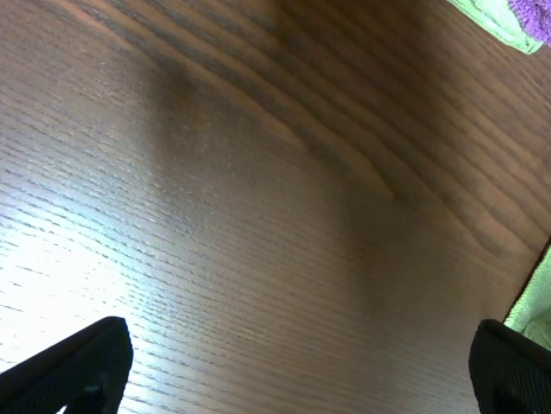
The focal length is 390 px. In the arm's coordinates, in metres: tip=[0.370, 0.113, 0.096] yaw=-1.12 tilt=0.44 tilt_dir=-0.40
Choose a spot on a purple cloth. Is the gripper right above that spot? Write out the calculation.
Purple cloth: pixel (550, 8)
Going straight down, the gripper lands at: (223, 233)
Gap right in the image ≈ 0.152 m
Gap up in the image ≈ 0.111 m
Image right, in the arm's axes = (cos(yaw), sin(yaw)) = (cos(-1.12), sin(-1.12)) = (0.436, -0.900)
Image up, in the arm's axes = (-sin(yaw), cos(yaw)) = (0.900, 0.436)
Move = gap right × image right + gap up × image up = 0.152 × (0.436, -0.900) + 0.111 × (0.900, 0.436) = (0.166, -0.088) m
New position = tip + move = (0.370, 0.113) + (0.166, -0.088) = (0.536, 0.025) m
Distance to move = √(0.166² + (-0.088)²) = 0.188 m
Lined up (within 0.02 m)? 0.188 ≥ 0.02, so no
